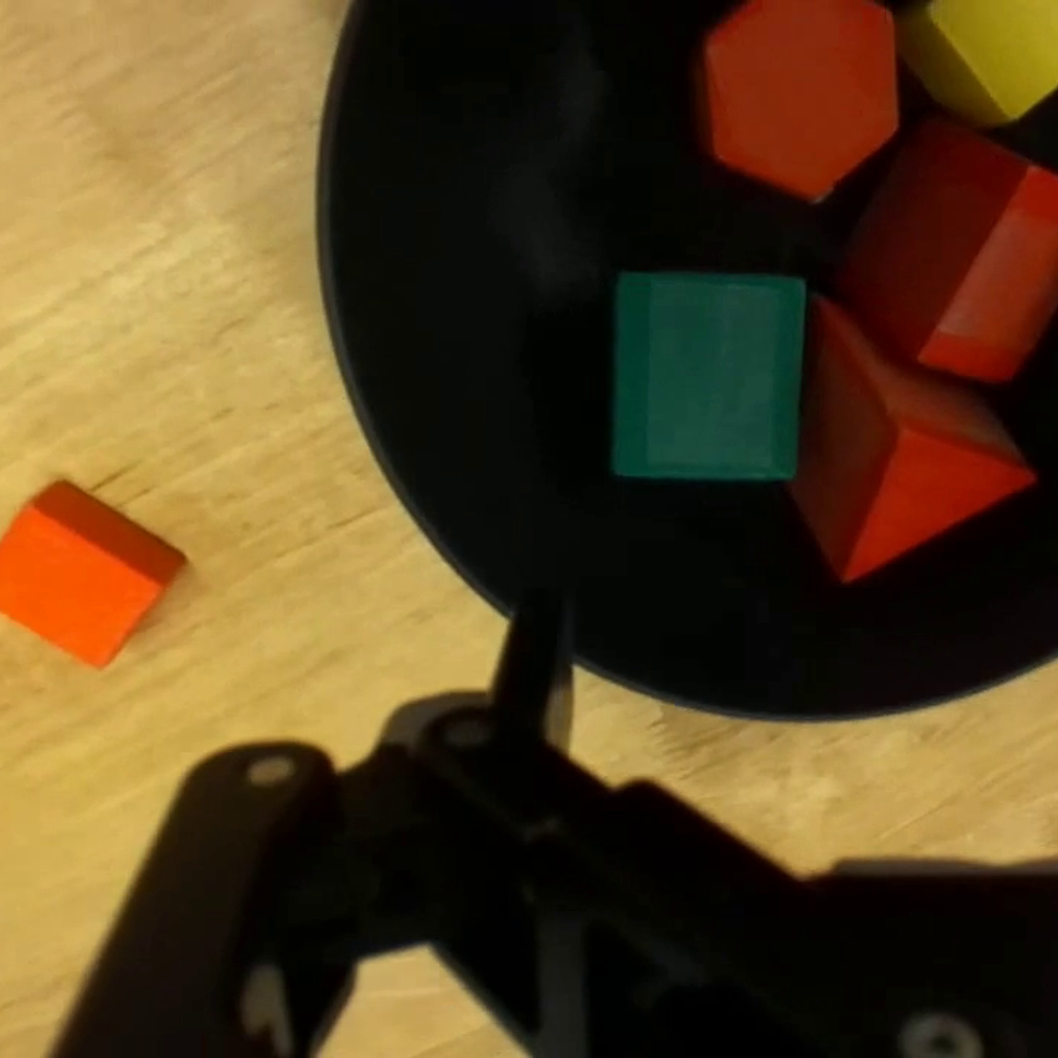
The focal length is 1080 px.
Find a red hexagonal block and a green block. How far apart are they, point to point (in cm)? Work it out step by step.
Red hexagonal block: at (800, 93), depth ≈ 19.4 cm
Green block: at (706, 375), depth ≈ 21.1 cm
Difference in the image plane ≈ 5.1 cm
Depth difference = 21.1 - 19.4 = 1.7 cm
Straight-line distance = √(difference in the image plane² + depth difference²) = √(5.1² + 1.7²) = 5.4 cm
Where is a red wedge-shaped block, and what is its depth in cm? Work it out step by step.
Pixel: (910, 457)
Edge pixels: (813, 304), (939, 534)
Apparent size = √((939 - 813)² + (534 - 304)²) = 262 px
Physical size ≈ 5.3 cm
Distance = focal length × physical size / apparent size = 1080 × 5.3 / 262 = 21.8 cm
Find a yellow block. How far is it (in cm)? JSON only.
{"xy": [1007, 53], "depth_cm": 19.9}
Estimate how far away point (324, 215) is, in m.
0.164
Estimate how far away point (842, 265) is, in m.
0.234
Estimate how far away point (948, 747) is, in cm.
29.6
